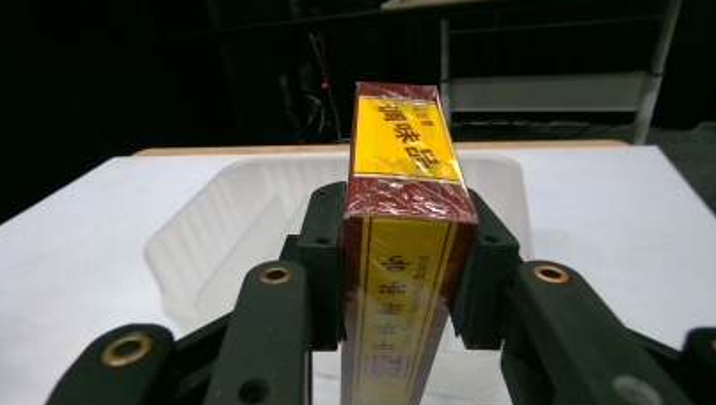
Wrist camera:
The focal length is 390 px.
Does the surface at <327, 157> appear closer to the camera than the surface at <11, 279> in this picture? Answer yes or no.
yes
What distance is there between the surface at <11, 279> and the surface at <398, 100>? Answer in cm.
approx. 47.3 cm
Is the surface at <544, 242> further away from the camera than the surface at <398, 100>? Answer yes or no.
yes
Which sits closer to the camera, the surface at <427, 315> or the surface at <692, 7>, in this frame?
the surface at <427, 315>
